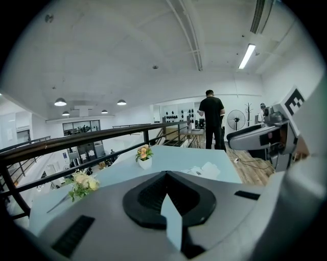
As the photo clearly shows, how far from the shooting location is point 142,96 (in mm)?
4287

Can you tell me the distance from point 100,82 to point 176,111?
499.3 centimetres

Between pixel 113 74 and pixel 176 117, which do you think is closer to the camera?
pixel 113 74

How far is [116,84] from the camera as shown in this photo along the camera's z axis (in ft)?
11.21

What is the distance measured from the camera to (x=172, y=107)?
17.879 feet

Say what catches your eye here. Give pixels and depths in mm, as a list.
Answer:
- pack (204,171): 328 mm

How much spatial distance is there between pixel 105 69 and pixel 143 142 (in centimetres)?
371.6

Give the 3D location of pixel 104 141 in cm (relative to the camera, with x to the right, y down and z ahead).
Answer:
(-535.4, 90.4, 585.7)

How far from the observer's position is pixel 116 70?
8.145 feet

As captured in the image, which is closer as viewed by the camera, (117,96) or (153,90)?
(153,90)

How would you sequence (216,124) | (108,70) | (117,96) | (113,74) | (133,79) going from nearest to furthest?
(216,124) → (108,70) → (113,74) → (133,79) → (117,96)

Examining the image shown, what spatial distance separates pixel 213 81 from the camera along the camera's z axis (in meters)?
2.66

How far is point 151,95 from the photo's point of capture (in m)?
4.05

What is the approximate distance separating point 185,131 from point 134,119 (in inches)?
155.78

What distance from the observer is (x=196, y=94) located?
3117 mm

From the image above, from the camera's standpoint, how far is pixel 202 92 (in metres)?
2.97

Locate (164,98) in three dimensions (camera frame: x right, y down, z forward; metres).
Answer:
(-0.008, -1.721, 3.785)

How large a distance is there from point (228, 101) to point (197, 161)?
3.52m
